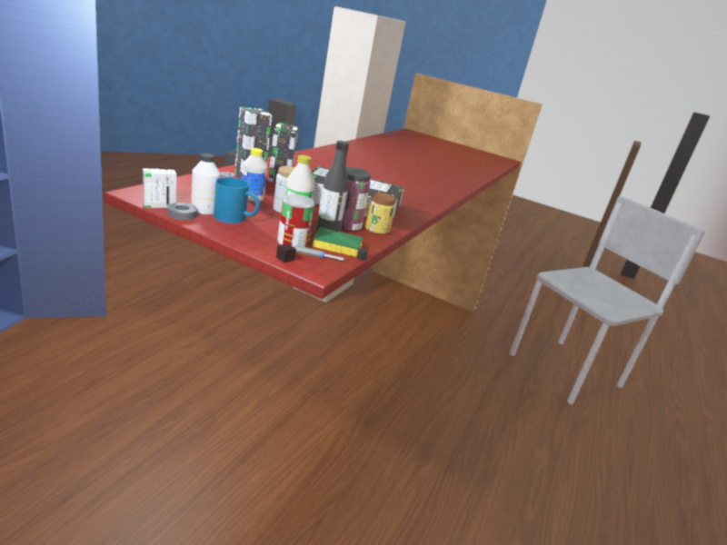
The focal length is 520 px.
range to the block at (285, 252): 1.13 metres
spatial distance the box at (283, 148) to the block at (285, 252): 0.56 metres
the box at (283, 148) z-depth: 1.57 metres
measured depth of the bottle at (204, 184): 1.26 metres
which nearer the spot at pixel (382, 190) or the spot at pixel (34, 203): the spot at pixel (382, 190)
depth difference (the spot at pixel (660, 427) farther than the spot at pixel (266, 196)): 0.87 metres
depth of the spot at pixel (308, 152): 2.02 metres
